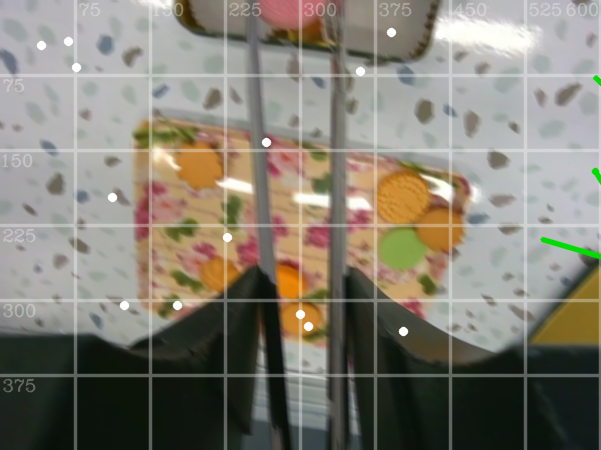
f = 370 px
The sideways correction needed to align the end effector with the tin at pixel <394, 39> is 6.4 cm to the right.
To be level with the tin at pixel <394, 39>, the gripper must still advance 19.3 cm.
